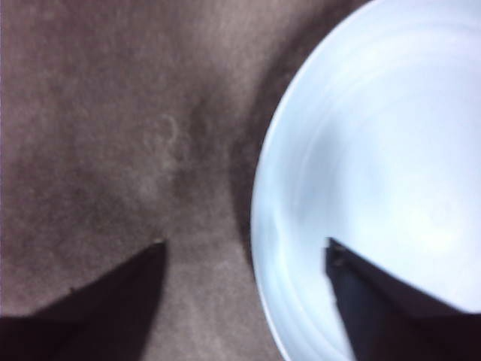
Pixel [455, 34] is 0.015 m above the table.
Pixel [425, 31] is 0.015 m above the table.
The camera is 0.152 m above the table.
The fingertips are 0.022 m off the table.
